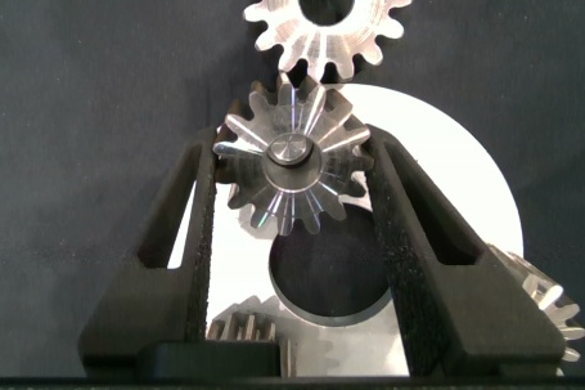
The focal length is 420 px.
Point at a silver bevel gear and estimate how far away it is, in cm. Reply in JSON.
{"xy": [293, 157], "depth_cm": 10.7}
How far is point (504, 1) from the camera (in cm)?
14.4
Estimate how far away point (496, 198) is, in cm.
15.0
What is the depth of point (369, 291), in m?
0.164
